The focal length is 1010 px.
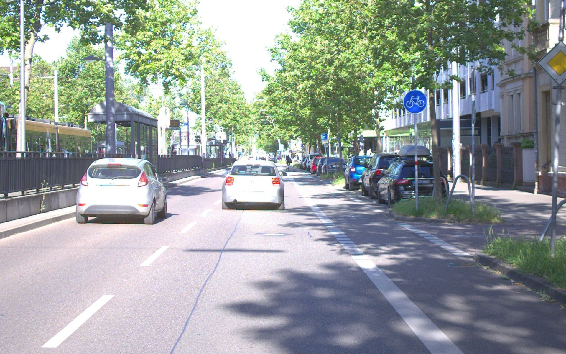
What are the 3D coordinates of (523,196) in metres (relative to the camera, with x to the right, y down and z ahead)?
(7.78, 0.73, 32.44)

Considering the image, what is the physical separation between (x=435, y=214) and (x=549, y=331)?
51.4ft

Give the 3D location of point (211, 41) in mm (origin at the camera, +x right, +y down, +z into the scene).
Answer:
(-3986, -7501, 57837)

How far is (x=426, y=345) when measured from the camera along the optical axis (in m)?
8.33

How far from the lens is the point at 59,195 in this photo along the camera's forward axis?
2410 cm

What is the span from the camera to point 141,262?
14033mm

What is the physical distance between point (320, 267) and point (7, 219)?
8126 millimetres

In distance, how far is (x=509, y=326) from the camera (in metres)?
9.32

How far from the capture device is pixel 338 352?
7989 millimetres

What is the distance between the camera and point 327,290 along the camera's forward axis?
454 inches

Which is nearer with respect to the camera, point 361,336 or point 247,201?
point 361,336

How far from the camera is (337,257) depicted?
50.6ft

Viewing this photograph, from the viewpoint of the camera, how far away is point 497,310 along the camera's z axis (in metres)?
10.2

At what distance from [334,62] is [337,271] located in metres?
32.7

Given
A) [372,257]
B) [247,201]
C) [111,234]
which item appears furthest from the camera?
[247,201]

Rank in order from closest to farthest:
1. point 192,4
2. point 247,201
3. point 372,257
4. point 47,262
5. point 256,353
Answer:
1. point 256,353
2. point 47,262
3. point 372,257
4. point 247,201
5. point 192,4

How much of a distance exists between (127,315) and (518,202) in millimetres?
21542

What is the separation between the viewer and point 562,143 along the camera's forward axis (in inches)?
1331

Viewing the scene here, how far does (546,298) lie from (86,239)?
8963 mm

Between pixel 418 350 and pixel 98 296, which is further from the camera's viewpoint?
pixel 98 296

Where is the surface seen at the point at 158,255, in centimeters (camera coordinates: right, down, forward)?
(-183, 121, 1502)

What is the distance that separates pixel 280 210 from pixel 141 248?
10.9 metres

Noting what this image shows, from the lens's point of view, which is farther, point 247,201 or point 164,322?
point 247,201
